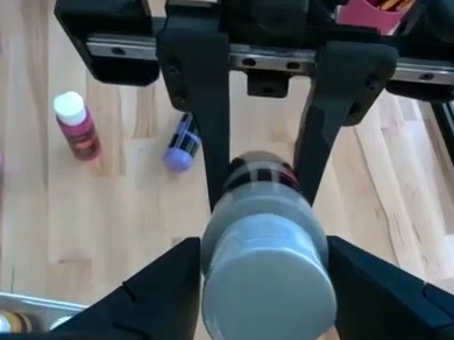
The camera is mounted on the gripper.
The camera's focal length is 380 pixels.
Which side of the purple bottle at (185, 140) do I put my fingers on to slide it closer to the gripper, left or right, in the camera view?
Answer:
left
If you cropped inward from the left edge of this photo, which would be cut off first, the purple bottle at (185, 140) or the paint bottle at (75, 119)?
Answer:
the paint bottle
